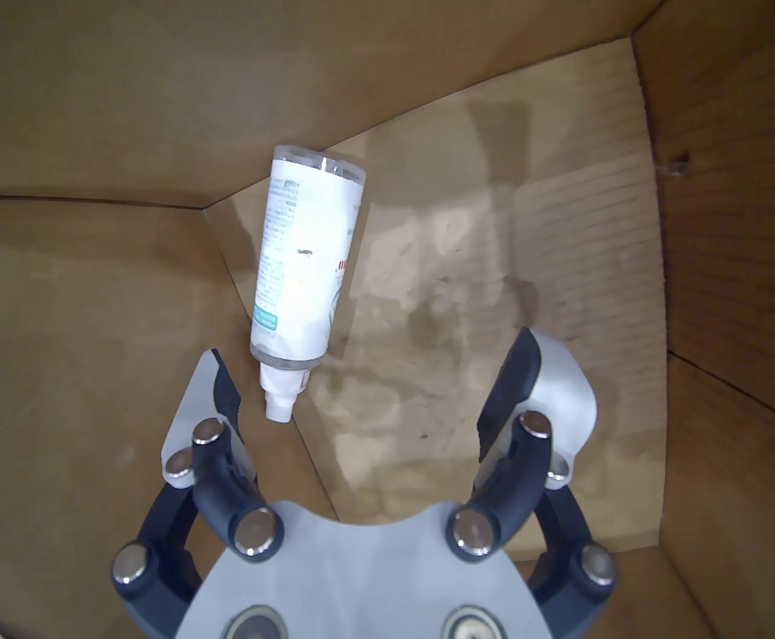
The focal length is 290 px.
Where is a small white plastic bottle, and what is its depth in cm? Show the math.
Location: (305, 261)
Endpoints: (257, 278), (340, 293)
Size in pixels = √((340 − 257)² + (293 − 278)²) = 84 px
Physical size ≈ 4.1 cm
Distance from the camera = focal length × physical size ÷ size in pixels = 290 × 4.1 ÷ 84 = 14.2 cm
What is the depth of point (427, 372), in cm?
17.2
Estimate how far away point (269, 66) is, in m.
0.076
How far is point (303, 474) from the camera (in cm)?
20.1
